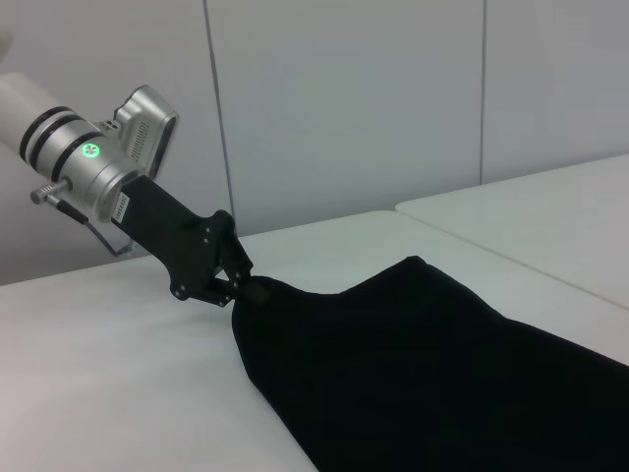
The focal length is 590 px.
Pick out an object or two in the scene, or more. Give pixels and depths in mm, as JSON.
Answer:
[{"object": "shirt", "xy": [432, 373], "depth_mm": 423}]

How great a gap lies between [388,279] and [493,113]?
452 mm

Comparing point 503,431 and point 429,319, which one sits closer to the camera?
point 503,431

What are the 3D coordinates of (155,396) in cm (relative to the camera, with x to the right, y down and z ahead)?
(-11.8, 11.4, 42.9)

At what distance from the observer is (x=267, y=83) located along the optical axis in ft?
2.55

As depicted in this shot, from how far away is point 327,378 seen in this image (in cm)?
42.2

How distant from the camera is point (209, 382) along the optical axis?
1.448ft

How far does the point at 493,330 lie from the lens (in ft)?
1.56

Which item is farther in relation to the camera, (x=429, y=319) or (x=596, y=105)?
(x=596, y=105)

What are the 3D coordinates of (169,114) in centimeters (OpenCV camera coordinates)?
(-13.7, -11.1, 54.1)

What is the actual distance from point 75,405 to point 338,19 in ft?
1.89

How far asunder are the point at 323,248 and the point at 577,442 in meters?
0.40

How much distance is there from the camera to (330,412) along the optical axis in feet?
1.27

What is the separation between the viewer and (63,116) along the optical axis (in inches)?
19.50

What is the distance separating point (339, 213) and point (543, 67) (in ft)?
1.28

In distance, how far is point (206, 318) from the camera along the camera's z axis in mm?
546

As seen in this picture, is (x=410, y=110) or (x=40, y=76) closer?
(x=40, y=76)

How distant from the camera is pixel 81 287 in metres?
0.65
